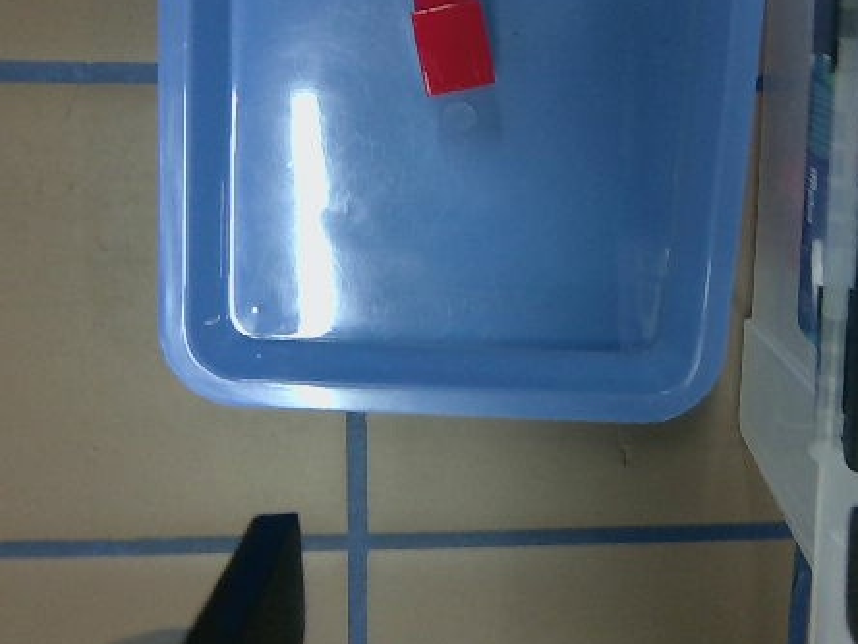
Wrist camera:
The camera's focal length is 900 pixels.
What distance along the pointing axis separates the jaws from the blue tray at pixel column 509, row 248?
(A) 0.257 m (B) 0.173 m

A

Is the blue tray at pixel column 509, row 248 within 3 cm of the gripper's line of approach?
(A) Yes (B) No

A

